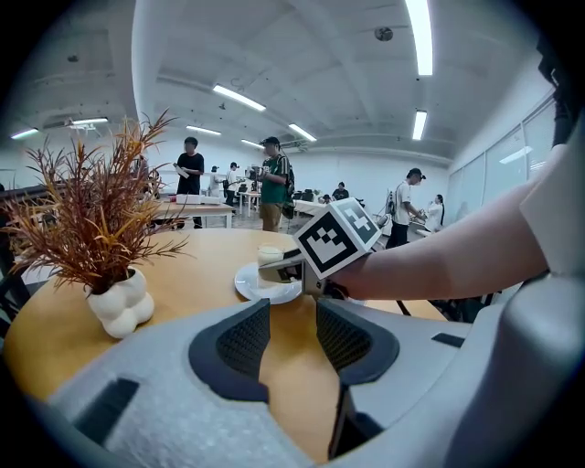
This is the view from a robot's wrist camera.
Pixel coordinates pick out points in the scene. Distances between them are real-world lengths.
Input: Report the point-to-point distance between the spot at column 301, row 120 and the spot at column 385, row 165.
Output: About 330 centimetres apart.
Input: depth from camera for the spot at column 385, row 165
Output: 389 centimetres.
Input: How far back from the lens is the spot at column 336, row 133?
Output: Maybe 425 centimetres.
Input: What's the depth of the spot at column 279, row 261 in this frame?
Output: The depth is 22 centimetres.
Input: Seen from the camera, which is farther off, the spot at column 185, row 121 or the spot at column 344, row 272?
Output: Farther: the spot at column 185, row 121
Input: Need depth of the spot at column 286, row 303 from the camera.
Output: Somewhere near 25 centimetres.
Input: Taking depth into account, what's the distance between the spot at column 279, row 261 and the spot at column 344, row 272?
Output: Just about 10 centimetres.
